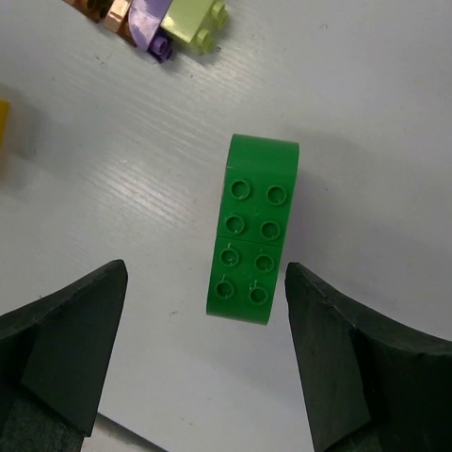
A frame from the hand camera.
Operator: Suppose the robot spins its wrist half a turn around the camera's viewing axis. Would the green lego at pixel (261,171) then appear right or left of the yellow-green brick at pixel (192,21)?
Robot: Left.
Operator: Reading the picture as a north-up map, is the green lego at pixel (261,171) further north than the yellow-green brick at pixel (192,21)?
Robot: No.
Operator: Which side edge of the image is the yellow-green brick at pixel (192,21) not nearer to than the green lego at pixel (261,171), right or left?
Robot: Right.
